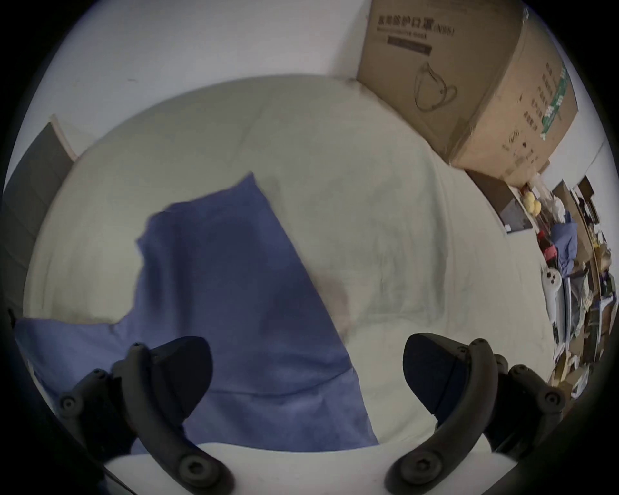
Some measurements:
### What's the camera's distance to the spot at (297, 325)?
roughly 0.122 m

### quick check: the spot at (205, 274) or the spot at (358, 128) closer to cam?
the spot at (205, 274)

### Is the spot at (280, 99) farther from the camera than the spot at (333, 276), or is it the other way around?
the spot at (280, 99)

